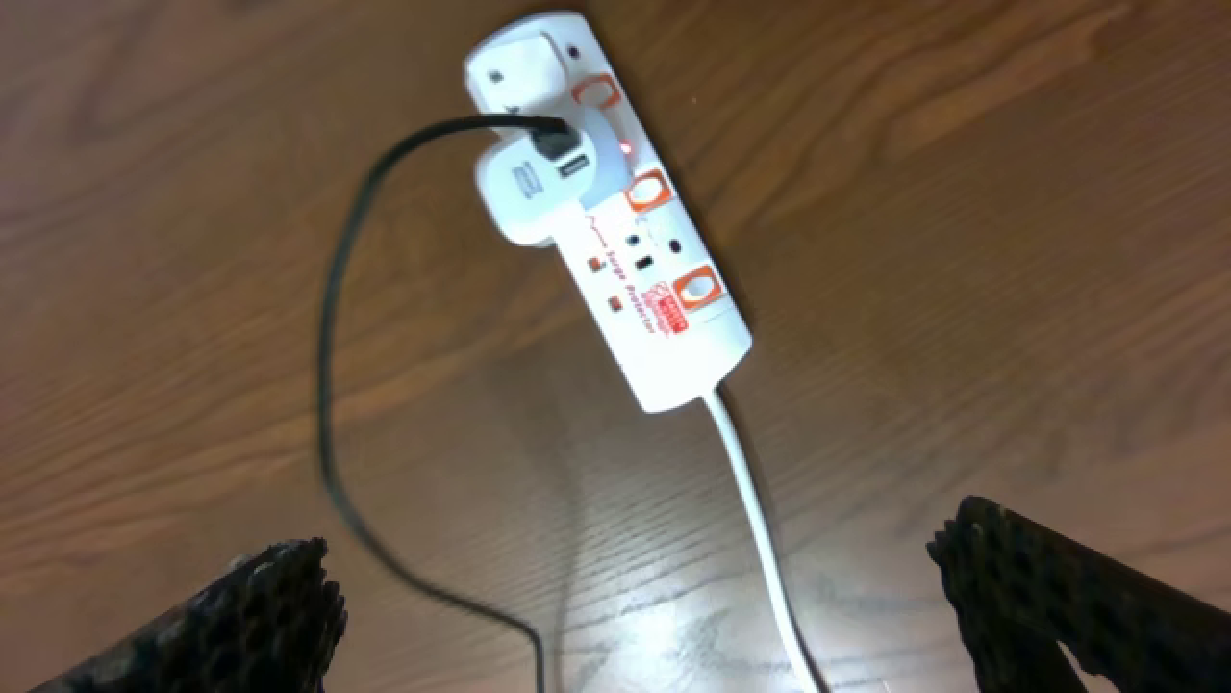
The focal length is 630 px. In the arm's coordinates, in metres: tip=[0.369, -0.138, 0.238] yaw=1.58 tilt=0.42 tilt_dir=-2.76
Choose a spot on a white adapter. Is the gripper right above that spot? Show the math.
White adapter: pixel (579, 191)
Where the gripper would land: (682, 398)
Offset right in the picture ≈ -0.044 m
Offset up in the picture ≈ 0.096 m
Picture right, in the arm's axes = (cos(yaw), sin(yaw)) = (cos(1.58), sin(1.58)) = (-0.009, 1.000)
Picture up, in the arm's axes = (-sin(yaw), cos(yaw)) = (-1.000, -0.009)
Move = offset right × picture right + offset up × picture up = -0.044 × (-0.009, 1.000) + 0.096 × (-1.000, -0.009) = (-0.096, -0.045) m
Goal = tip + move = (0.369, -0.138) + (-0.096, -0.045) = (0.273, -0.183) m
Length of the move = √((-0.096)² + (-0.045)²) = 0.106 m
Lined up (within 0.02 m)? 0.106 ≥ 0.02, so no
